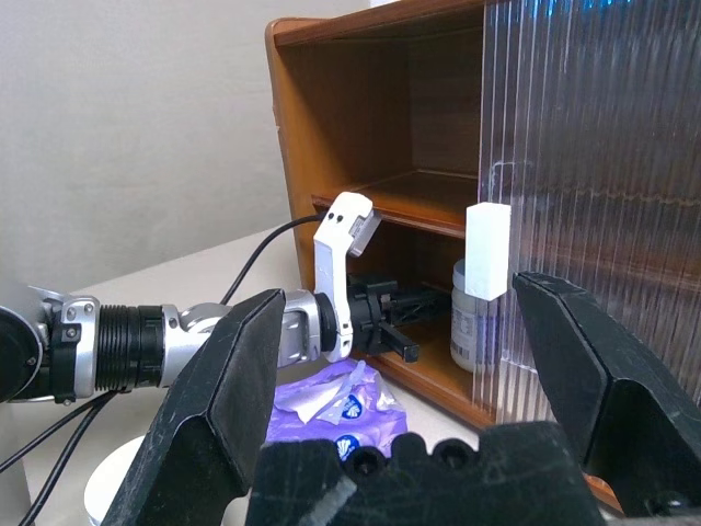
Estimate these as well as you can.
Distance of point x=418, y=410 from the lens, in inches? 14.0in.
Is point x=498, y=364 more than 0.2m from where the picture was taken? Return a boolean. True
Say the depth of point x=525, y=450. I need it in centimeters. 5.8cm.
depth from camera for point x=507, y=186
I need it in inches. 10.3in.
